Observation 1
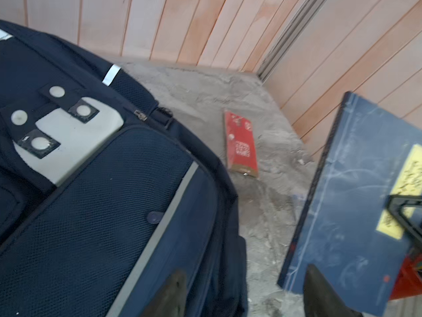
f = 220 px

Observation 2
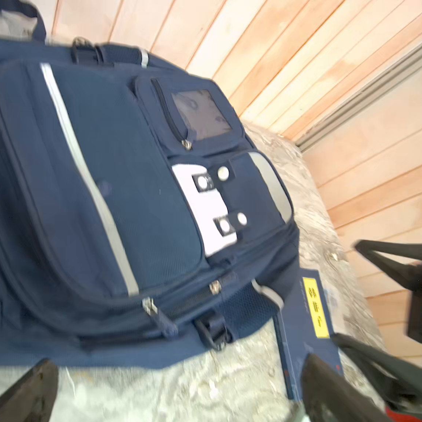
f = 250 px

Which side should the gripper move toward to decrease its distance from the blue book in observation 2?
right
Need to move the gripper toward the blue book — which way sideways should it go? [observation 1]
right
